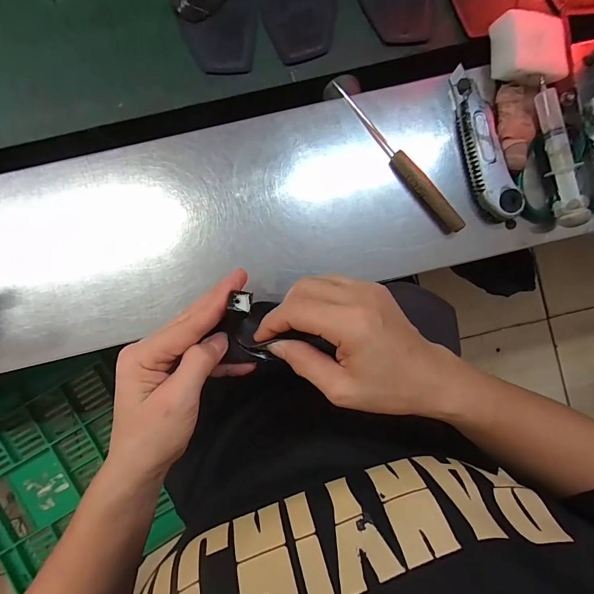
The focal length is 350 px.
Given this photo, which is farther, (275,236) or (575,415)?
(275,236)

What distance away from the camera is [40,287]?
1.183 feet

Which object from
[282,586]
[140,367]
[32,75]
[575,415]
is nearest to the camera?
[282,586]

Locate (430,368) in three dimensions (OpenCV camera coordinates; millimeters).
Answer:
(88, 47, 231)

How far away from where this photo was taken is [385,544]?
0.607ft

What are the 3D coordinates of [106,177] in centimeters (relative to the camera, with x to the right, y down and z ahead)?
(-19.6, -12.3, 36.4)

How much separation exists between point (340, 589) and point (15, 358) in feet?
1.211

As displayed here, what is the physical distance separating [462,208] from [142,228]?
34.0 centimetres

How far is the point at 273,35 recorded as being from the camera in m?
0.388

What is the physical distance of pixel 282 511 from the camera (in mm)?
210

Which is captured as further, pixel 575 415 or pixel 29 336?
pixel 29 336

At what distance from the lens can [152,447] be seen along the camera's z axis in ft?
0.724

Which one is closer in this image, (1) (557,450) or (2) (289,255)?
(1) (557,450)

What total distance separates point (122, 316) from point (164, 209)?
0.386 ft

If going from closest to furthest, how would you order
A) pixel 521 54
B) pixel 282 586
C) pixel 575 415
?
pixel 282 586 < pixel 575 415 < pixel 521 54

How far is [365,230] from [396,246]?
3.6 centimetres

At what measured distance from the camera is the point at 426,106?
37.5cm

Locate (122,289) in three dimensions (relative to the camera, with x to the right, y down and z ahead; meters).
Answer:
(-0.178, -0.007, 0.360)

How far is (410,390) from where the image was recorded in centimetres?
21.8

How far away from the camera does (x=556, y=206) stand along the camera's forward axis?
14.25 inches

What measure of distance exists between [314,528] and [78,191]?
0.371 m

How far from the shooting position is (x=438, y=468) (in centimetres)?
21.8

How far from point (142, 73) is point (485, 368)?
128.9cm
